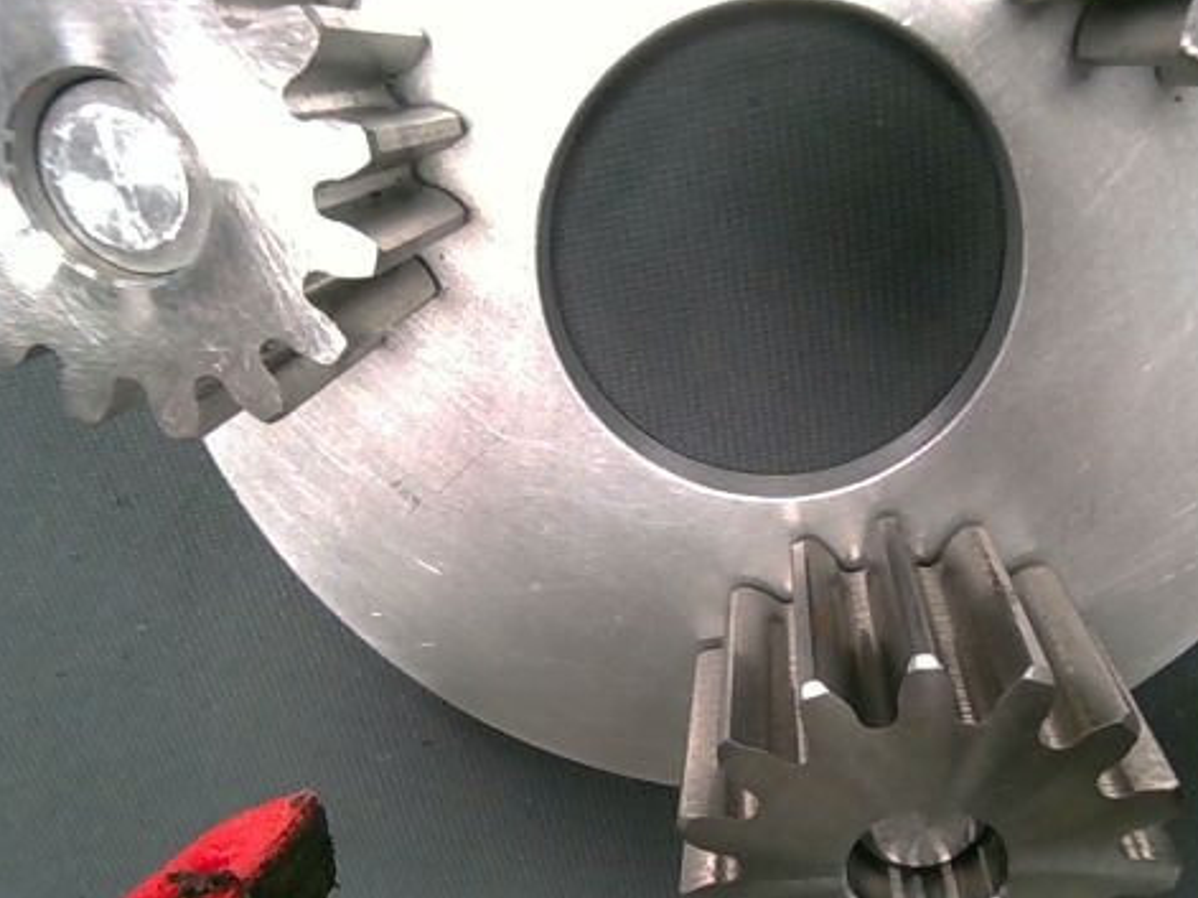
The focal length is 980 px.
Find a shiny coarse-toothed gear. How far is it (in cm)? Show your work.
Position in the image: (929, 784)
Edges: (686, 780), (1169, 766)
Size in pixels = √((1169 - 686)² + (780 - 766)²) = 483 px
Real size ≈ 4.7 cm
Distance = focal length · real size / size in pixels = 980 · 4.7 / 483 = 9.5 cm
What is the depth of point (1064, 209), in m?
0.099
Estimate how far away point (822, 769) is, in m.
0.091
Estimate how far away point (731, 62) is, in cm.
9.9
